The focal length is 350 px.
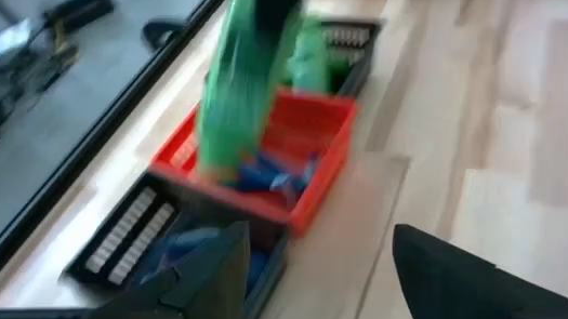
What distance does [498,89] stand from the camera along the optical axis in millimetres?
316

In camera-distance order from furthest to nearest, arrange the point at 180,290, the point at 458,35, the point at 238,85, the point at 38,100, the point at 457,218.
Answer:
the point at 38,100
the point at 458,35
the point at 457,218
the point at 238,85
the point at 180,290

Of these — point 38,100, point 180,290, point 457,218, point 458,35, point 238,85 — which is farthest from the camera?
point 38,100

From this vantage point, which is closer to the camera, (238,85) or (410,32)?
(238,85)

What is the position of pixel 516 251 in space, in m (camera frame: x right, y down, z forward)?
(0.158, 0.062, 0.230)

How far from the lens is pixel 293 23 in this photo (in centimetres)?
17.5

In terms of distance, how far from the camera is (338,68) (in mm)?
367

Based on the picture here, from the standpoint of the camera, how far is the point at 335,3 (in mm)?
479

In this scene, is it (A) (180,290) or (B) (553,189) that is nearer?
(A) (180,290)

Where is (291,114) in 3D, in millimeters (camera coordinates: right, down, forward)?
(7, -41, 324)

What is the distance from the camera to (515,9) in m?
0.373

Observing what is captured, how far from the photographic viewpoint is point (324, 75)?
34.8 cm

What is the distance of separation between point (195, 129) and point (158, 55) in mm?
223

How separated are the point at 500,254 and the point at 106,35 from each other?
3153 millimetres

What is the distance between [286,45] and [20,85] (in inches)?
124.15

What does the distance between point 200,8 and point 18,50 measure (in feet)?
9.809

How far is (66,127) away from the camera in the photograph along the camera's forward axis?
2.155 metres

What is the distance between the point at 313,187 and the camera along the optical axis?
24.3cm

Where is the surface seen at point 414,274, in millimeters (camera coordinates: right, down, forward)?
(34, 30, 90)

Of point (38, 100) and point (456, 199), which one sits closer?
point (456, 199)

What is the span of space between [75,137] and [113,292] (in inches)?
82.06

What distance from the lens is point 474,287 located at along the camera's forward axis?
65 mm

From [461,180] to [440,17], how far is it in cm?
22.0
